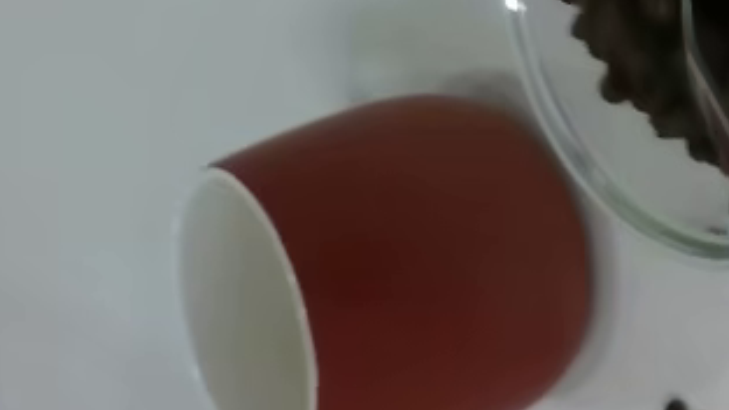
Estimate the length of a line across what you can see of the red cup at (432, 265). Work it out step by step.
True span ~ 11.1 cm
Edge pixels: (190, 326), (583, 228)
Apparent span = sqrt((583 - 190)**2 + (326 - 228)**2) = 405 px
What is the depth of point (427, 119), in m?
0.371
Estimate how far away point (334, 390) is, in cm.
33.2
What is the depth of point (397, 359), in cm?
33.9
